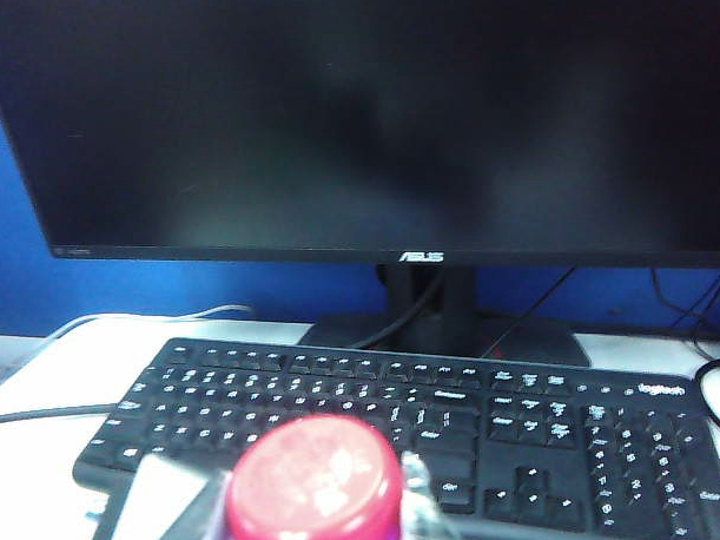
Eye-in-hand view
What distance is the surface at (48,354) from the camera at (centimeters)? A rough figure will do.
56 centimeters
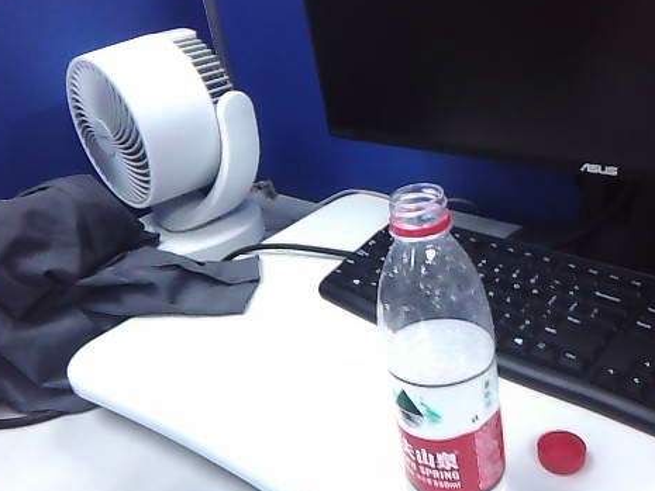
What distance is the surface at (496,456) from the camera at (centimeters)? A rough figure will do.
37 centimeters
